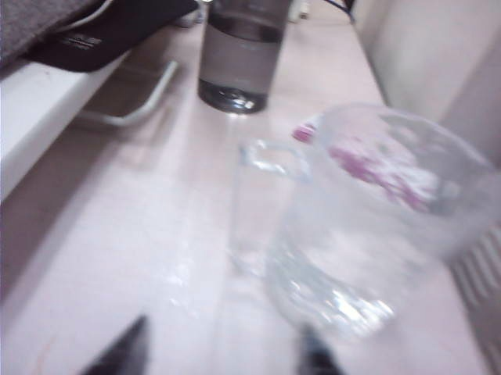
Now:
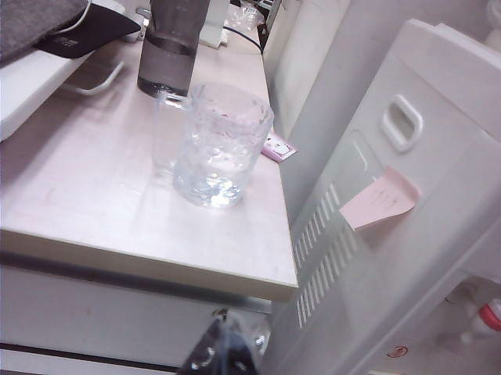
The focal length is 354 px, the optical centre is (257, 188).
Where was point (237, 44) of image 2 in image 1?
[321, 14]
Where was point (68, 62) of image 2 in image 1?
[81, 78]
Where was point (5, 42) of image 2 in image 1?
out of view
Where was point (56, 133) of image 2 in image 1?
[71, 203]
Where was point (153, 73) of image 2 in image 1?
[220, 74]
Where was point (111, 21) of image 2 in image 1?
[156, 0]
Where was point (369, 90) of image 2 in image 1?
out of view
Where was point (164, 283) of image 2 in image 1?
out of view
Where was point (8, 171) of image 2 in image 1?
out of view
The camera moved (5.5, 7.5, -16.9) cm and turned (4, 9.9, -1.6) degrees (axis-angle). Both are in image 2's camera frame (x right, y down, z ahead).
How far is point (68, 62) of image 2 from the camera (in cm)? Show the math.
Match in image 1: (81, 78)
Lens distortion: small
With the camera's turn undone = (81, 78) rotated by (-4, -9.9, 1.6) degrees = (5, 88)
Shift in x = 5 − 68 = -63 px
Pixels from centre = 5 − 257 = -252 px
Depth = (focal length × move right − pixels from centre × move ahead) ÷ shift = (354 × 5.5 − (-252) × (-16.9)) ÷ (-63) = (1947 − 4258.8) ÷ (-63) = -2311.8 ÷ (-63) = 36.7 cm
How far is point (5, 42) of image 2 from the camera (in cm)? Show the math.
Match in image 1: out of view, so can't triangulate
Depth by eye ≈ 32.2 cm
